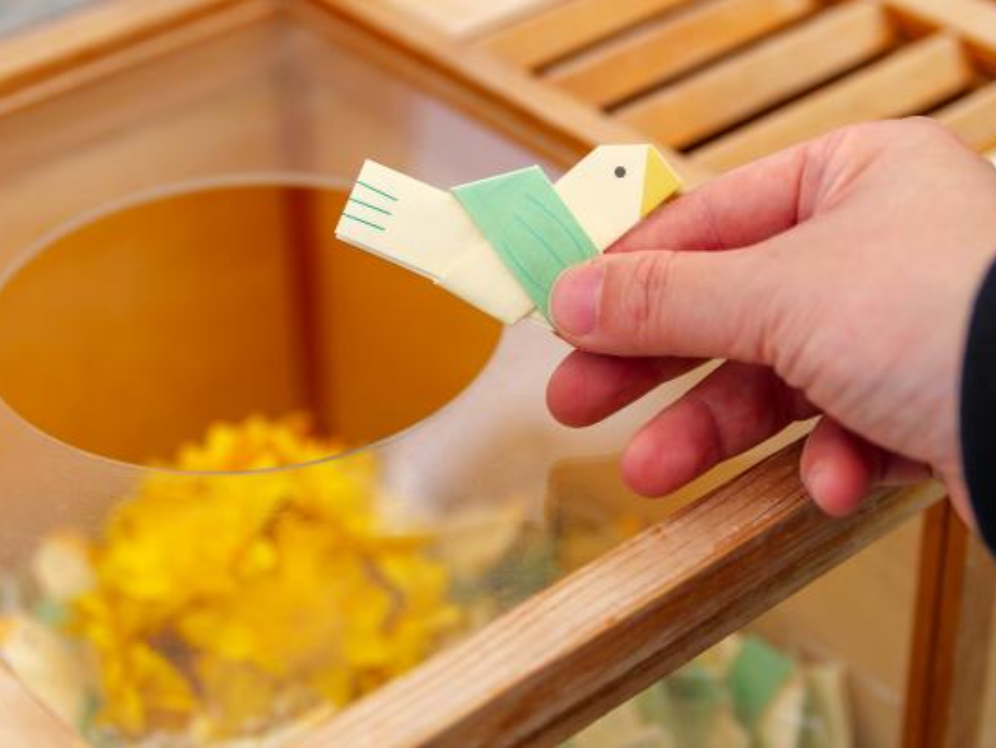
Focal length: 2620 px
the origami paper bird camera range = 67.3 cm
more distant: the wooden divider at (761, 73) or pixel (445, 481) = The wooden divider at (761, 73)
pixel (929, 440) distance from viewpoint = 60.6 cm
pixel (468, 242) depth from viewpoint = 67.3 cm
viewer distance to pixel (671, 500) = 66.4 cm
